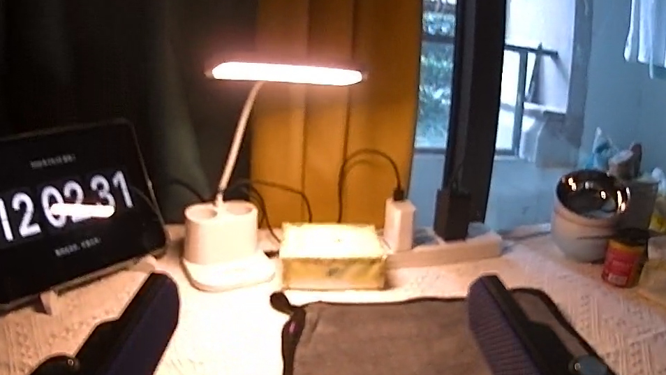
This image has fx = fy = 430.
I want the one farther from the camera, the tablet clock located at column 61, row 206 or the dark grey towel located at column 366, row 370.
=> The tablet clock
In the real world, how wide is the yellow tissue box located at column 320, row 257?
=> 12.2 cm
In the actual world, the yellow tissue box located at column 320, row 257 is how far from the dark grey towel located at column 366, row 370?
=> 16.0 cm
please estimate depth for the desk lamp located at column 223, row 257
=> 51.2 cm
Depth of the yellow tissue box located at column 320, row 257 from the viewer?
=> 47.7 cm
